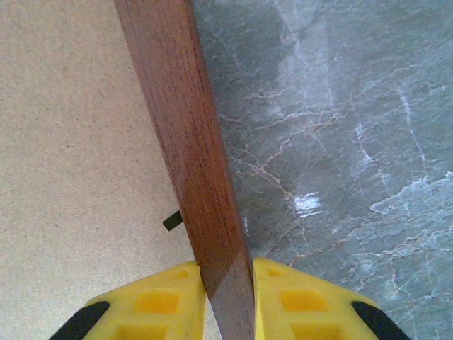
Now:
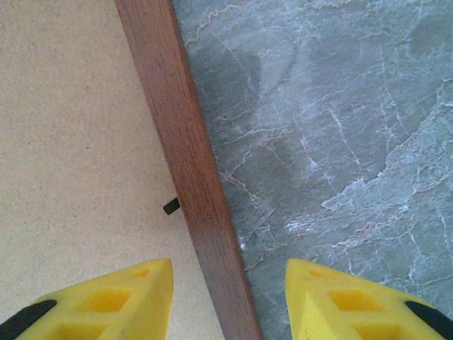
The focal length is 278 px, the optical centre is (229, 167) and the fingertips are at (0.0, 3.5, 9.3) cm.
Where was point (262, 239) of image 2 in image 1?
[293, 243]
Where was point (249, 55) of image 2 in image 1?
[301, 10]
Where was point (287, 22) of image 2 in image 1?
out of view
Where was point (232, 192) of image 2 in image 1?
[263, 188]
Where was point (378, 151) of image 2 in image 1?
[451, 146]
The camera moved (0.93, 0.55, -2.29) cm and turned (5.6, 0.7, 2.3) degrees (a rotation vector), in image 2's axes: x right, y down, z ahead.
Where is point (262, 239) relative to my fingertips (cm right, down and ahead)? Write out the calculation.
In image 1: (293, 243)
Lens distortion: small
Without the rotation = (293, 243) rotated by (-5.6, -0.7, -2.3) degrees = (295, 270)
Disparity in x = 295 - 262 = 33 px
Pixels from centre = 295 - 229 = 66 px
Depth = (focal length × move right - pixels from centre × move ahead) / disparity = (278 × 0.93 - 66 × (-2.29)) / 33 = (258.54 - (-151.14)) / 33 = 409.68 / 33 = 12.4 cm
Right of the camera = (x - centre x) × depth / focal length = (262 - 229) × 12.4 / 278 = 1.5 cm
Down from the camera = (y - centre y) × depth / focal length = (239 - 167) × 12.4 / 278 = 3.2 cm
Offset = (right, down, depth) - fingertips = (1.5, 3.2, 12.4) - (0.0, 3.5, 9.3) = (1.5, -0.3, 3.1) cm
Between the fingers? no
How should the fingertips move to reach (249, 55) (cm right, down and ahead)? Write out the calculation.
In image 1: (301, 10)
Lens distortion: small
Without the rotation = (301, 10) rotated by (-5.6, -0.7, -2.3) degrees = (289, 42)
Disparity in x = 289 - 249 = 40 px
Pixels from centre = 289 - 229 = 60 px
Depth = (focal length × move right - pixels from centre × move ahead) / disparity = (278 × 0.93 - 60 × (-2.29)) / 40 = (258.54 - (-137.4)) / 40 = 395.94 / 40 = 9.9 cm
Right of the camera = (x - centre x) × depth / focal length = (249 - 229) × 9.9 / 278 = 0.7 cm
Down from the camera = (y - centre y) × depth / focal length = (55 - 167) × 9.9 / 278 = -4.0 cm
Offset = (right, down, depth) - fingertips = (0.7, -4.0, 9.9) - (0.0, 3.5, 9.3) = (0.7, -7.5, 0.6) cm
Between the fingers? no
